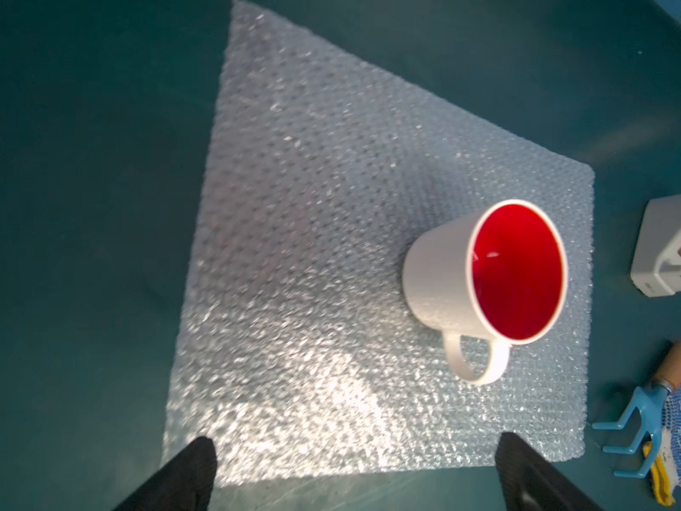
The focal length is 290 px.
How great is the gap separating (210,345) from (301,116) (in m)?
0.162

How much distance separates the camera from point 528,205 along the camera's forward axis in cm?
17.2

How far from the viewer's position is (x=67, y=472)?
0.164 metres

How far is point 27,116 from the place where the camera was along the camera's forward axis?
6.74 inches

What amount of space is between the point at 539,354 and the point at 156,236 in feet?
1.118

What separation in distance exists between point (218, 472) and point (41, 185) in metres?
0.189

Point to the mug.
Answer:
[483, 274]

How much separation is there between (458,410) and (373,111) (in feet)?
0.809

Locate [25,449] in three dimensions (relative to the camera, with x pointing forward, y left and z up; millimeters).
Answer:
(160, 169, -98)

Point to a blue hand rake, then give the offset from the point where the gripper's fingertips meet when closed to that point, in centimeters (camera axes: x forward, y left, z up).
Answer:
(632, 406), offset (19.2, -31.2, -10.0)

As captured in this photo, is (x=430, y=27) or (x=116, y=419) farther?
(x=430, y=27)

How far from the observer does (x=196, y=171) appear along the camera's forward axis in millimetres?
193

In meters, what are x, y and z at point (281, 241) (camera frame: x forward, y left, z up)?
(0.204, 0.041, 0.009)

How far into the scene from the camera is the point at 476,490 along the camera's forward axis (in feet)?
0.787

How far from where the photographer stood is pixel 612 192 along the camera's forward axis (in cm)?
32.2

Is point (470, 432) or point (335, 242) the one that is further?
point (470, 432)

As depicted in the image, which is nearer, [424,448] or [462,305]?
[462,305]

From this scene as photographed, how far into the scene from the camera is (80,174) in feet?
0.578

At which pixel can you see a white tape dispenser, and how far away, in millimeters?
(673,248), 302 millimeters

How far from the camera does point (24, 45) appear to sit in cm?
17.4
